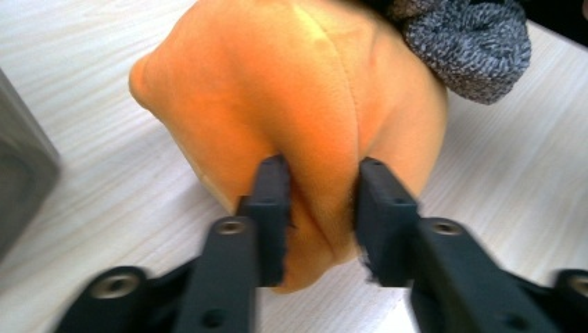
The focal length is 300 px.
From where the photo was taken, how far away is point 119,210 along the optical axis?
0.158 m

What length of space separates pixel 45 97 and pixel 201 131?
167 mm

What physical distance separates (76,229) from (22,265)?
0.081ft

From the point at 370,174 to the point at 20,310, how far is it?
15.9 centimetres

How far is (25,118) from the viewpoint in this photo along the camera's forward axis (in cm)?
13.3

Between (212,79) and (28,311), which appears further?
(28,311)

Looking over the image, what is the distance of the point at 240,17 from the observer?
86mm

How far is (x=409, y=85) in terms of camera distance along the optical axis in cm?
10.7

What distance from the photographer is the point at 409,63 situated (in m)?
0.109

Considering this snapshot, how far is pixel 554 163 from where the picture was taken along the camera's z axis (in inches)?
8.29

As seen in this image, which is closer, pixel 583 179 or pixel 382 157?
pixel 382 157

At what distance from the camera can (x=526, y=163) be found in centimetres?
20.8

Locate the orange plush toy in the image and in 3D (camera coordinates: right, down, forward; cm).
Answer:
(291,104), at (-0.1, -1.8, 8.6)

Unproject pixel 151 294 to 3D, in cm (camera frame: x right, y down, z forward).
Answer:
(-2.9, 2.6, 6.0)

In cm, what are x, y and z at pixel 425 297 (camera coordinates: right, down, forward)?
(3.0, 3.0, 6.8)

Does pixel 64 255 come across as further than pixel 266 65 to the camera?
Yes

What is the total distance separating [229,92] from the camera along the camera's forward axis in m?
0.092

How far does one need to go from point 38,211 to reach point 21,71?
4.58 inches
